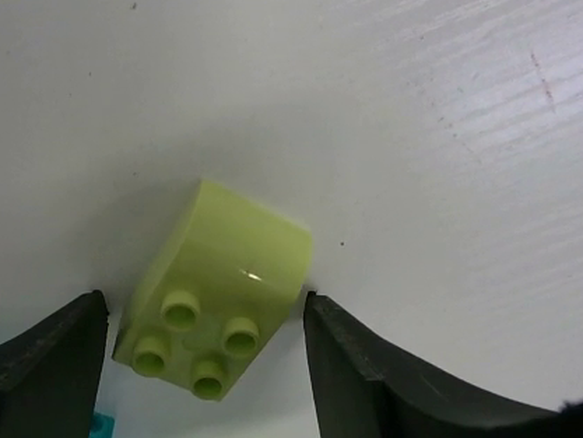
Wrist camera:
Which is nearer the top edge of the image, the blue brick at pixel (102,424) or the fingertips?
the fingertips
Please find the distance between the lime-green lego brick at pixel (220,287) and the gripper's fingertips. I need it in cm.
2.1 centimetres
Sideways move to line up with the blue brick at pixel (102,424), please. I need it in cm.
3.2 centimetres to the left
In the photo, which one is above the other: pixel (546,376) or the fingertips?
the fingertips
